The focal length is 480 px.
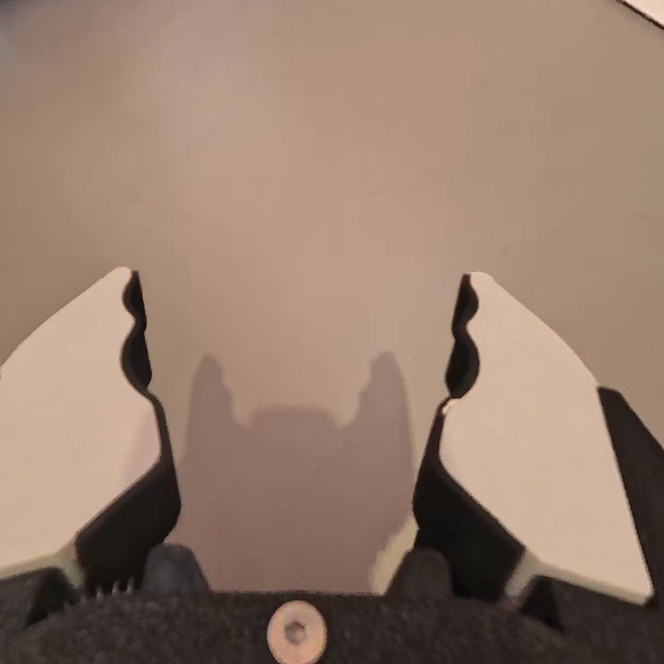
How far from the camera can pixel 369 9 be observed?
1.204ft

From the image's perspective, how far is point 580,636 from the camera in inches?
2.25

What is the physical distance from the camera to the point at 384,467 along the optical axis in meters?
0.256

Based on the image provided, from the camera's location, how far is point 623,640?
0.057 meters

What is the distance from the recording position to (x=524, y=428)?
0.082m

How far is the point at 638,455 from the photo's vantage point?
0.259 feet

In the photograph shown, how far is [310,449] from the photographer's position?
0.862 ft

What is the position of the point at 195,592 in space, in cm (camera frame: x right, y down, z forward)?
(-1.6, 3.0, 5.7)

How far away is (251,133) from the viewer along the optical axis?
33.9 cm

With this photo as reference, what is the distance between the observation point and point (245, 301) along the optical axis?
29.6 cm
